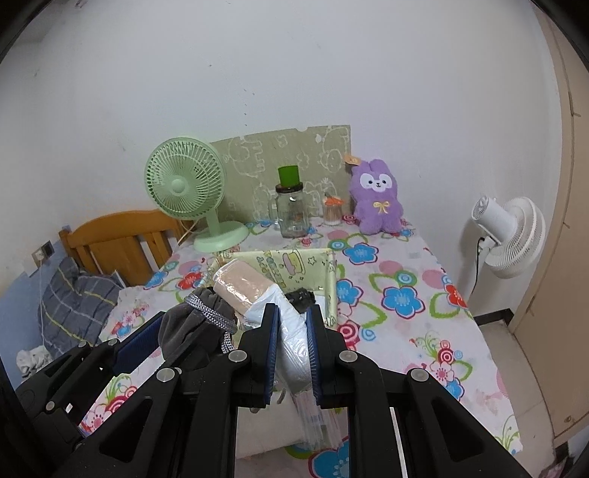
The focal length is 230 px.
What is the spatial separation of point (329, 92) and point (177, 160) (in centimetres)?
44.9

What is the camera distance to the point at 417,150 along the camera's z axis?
0.62 meters

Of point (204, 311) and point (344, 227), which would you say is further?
point (344, 227)

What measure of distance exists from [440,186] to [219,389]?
82.4cm

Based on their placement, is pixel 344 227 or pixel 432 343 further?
pixel 344 227

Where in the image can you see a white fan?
(509, 236)

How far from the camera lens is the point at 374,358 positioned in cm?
28.0

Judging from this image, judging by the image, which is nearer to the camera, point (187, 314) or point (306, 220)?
point (187, 314)

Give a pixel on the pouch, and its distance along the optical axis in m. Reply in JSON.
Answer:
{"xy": [196, 327], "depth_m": 0.125}

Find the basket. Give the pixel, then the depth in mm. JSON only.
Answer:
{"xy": [294, 264], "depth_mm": 379}

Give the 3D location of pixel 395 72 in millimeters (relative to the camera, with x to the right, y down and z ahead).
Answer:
(297, -497, 510)

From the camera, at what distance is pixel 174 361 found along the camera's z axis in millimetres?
90

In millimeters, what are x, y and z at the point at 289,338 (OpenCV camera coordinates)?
(-2, 51, 112)

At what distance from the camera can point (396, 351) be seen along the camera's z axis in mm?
282

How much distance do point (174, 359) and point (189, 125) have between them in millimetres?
736

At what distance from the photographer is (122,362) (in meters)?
0.09

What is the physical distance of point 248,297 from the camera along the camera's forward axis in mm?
129

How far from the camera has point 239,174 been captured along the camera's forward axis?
70.2cm

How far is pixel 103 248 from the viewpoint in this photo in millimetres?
839

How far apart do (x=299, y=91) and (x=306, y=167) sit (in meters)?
0.24
